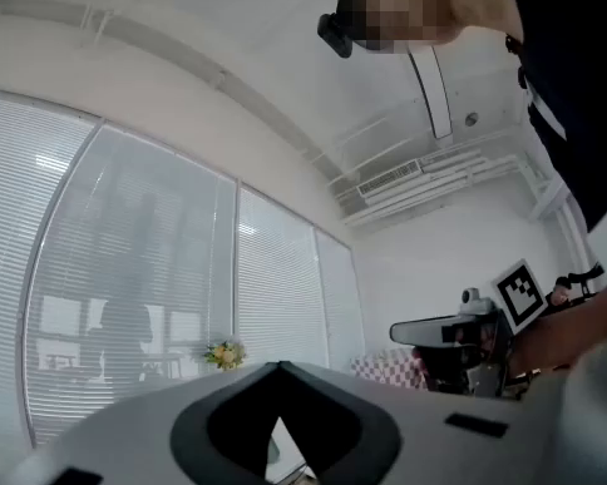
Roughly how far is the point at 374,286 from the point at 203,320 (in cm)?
261.4

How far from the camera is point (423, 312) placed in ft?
7.668

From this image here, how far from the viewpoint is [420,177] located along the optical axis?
8.038ft

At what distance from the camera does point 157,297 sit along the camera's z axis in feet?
2.396

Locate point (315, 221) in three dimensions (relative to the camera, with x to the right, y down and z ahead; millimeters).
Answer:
(150, -268, 2373)

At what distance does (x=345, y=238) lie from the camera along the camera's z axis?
3038 millimetres

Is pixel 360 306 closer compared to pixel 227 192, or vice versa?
pixel 227 192

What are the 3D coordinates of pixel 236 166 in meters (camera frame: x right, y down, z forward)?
(-0.570, -0.689, 1.554)

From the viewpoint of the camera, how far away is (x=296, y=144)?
2.645 meters

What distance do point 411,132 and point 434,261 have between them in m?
1.832

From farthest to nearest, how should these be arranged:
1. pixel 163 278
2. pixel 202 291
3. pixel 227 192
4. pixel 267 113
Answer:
pixel 267 113
pixel 227 192
pixel 202 291
pixel 163 278

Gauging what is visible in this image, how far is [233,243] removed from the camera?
1.256 metres

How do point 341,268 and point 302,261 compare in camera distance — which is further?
point 341,268

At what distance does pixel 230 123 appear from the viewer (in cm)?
169.0

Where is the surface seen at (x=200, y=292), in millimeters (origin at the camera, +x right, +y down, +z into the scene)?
(-586, 277, 935)

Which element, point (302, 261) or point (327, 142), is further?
point (327, 142)

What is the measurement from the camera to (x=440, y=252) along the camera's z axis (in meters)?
2.517

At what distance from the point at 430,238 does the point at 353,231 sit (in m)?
1.310

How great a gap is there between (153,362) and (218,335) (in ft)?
1.287

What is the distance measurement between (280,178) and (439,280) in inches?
98.96

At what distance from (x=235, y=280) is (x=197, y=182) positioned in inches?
29.24

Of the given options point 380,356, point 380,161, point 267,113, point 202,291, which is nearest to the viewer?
point 202,291

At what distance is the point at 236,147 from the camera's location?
1.643 meters
